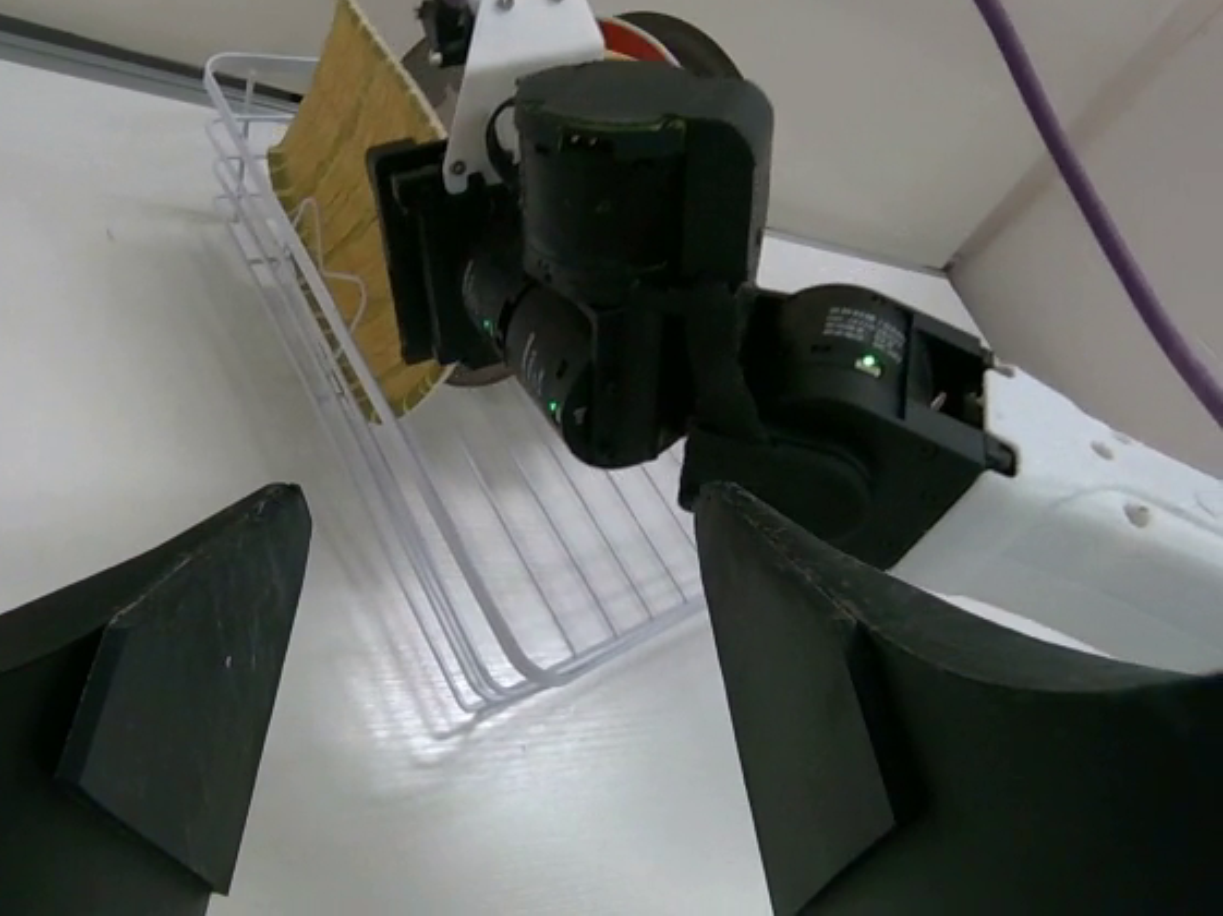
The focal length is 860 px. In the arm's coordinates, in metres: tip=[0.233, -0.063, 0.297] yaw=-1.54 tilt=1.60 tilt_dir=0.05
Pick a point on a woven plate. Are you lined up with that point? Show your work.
Woven plate: pixel (347, 195)
Spot straight below the gripper: (239, 870)
Offset right in the picture ≈ -0.027 m, after correcting for the viewing angle (in raw pixels, the point is right of the landing spot)
Offset up in the picture ≈ 0.308 m
Picture right, in the arm's axes = (cos(yaw), sin(yaw)) = (cos(-1.54), sin(-1.54)) = (0.031, -1.000)
Picture up, in the arm's axes = (-sin(yaw), cos(yaw)) = (1.000, 0.031)
Move = offset right × picture right + offset up × picture up = -0.027 × (0.031, -1.000) + 0.308 × (1.000, 0.031) = (0.307, 0.037) m
Target = tip + move = (0.233, -0.063) + (0.307, 0.037) = (0.540, -0.026) m
Distance to move = √(0.307² + 0.037²) = 0.309 m
Lined up (within 0.02 m)? 0.309 ≥ 0.02, so no
